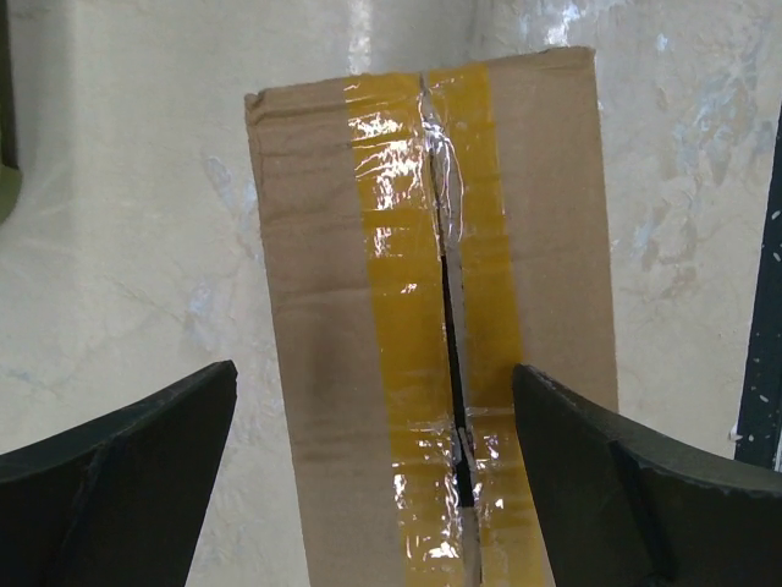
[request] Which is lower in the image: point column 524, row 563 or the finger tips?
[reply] In the image, point column 524, row 563 appears lower than the finger tips.
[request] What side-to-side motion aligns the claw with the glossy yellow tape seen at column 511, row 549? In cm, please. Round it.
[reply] Around 5 cm right.
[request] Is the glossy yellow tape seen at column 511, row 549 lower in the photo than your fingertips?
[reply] Yes.
